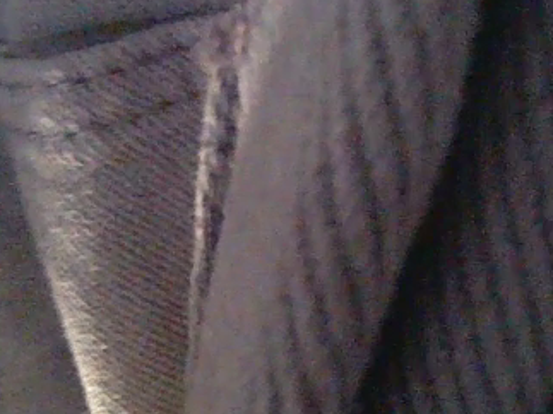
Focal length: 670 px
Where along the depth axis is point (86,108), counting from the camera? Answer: It's 3.7 inches away.
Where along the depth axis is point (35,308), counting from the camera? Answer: It's 4.5 inches away.
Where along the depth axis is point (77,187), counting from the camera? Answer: It's 3.8 inches away.
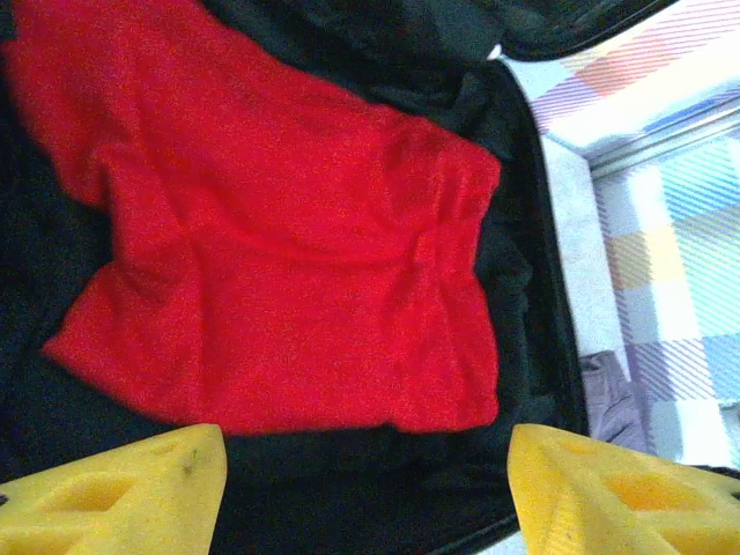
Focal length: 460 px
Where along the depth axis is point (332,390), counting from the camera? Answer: It's 8.7 inches away.
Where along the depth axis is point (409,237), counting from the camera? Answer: It's 11.5 inches away.
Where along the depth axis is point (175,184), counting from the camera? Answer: It's 7.9 inches away.
